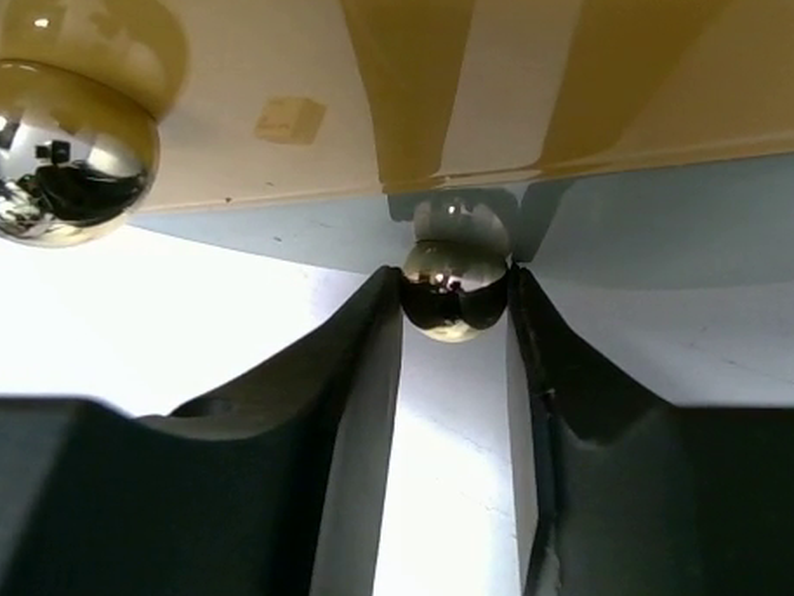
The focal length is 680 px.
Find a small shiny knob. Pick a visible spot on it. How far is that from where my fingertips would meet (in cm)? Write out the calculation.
Where the fingertips would meet: at (456, 286), depth ≈ 14.9 cm
Small shiny knob: at (46, 152), depth ≈ 7.8 cm
Forward = object depth − fingertip depth = 7.8 − 14.9 = -7.1 cm
Right of the fingertips ≈ -4.5 cm
Down from the fingertips ≈ -2.3 cm
Straight-line distance = √(forward² + right² + down²) = √((-7.1)² + (-4.5)² + (-2.3)²) = 8.7 cm
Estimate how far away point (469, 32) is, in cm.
7.8
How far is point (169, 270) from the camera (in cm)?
34.3
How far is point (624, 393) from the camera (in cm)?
8.3
